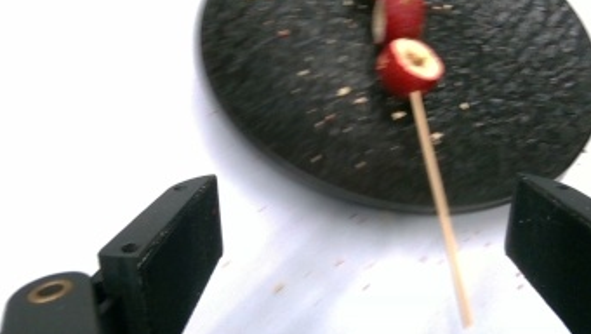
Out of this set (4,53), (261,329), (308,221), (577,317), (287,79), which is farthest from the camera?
(4,53)

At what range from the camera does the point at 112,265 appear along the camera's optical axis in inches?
2.59

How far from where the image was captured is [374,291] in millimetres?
153

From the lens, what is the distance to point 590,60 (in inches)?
7.37

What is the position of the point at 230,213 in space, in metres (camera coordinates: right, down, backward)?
(-0.028, 0.020, -0.169)

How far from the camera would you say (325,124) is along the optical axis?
6.90 inches

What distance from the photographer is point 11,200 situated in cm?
17.1

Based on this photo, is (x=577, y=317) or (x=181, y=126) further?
(x=181, y=126)

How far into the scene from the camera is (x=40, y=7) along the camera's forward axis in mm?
227

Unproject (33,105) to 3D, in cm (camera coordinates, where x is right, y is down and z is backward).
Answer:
(-12.8, -3.0, -19.5)

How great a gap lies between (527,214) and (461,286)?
0.252 ft

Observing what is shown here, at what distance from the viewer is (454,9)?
220 millimetres

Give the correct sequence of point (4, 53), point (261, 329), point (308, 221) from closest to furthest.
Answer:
point (261, 329)
point (308, 221)
point (4, 53)

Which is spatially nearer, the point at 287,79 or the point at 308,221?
the point at 308,221

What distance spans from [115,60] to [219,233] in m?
0.149

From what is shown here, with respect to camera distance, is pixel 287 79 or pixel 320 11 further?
pixel 320 11

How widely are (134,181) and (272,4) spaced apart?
119 millimetres

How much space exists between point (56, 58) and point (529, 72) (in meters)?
0.252

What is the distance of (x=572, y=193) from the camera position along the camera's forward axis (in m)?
0.081

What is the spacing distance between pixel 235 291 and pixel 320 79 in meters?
0.108

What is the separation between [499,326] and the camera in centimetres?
14.6

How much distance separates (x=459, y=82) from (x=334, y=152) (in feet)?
0.279

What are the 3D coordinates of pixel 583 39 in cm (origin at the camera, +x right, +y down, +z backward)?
(15.7, -7.0, -19.4)
